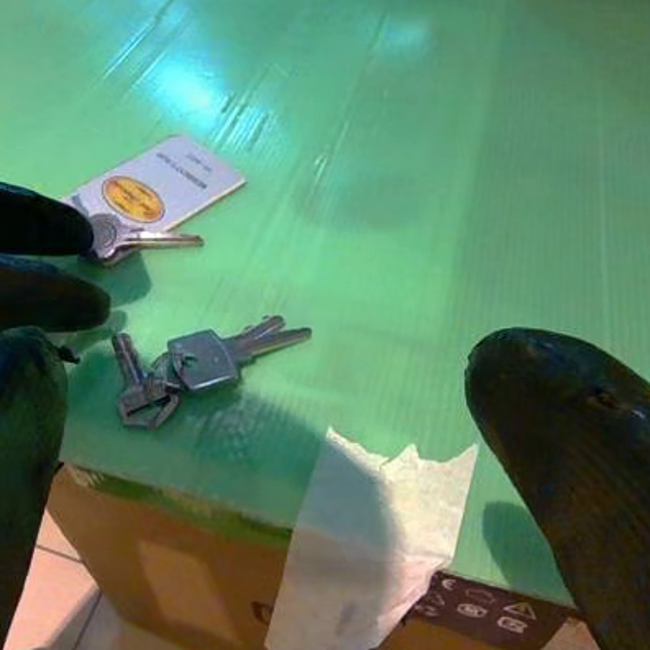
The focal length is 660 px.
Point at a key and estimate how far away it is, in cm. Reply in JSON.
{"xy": [207, 360], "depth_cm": 22.3}
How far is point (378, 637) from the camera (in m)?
0.165
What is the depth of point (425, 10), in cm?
39.3
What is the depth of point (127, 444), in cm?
21.1
